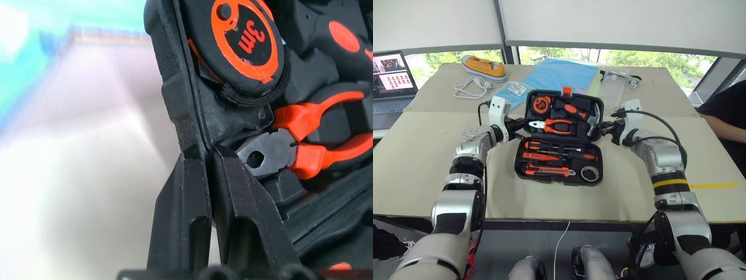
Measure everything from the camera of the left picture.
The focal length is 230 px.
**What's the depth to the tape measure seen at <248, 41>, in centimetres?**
10.5

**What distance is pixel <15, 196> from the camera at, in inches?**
5.5

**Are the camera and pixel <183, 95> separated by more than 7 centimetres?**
Yes.

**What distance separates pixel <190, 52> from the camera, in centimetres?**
9.6

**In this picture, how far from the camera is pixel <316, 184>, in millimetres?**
131

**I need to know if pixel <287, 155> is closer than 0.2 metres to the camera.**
Yes.

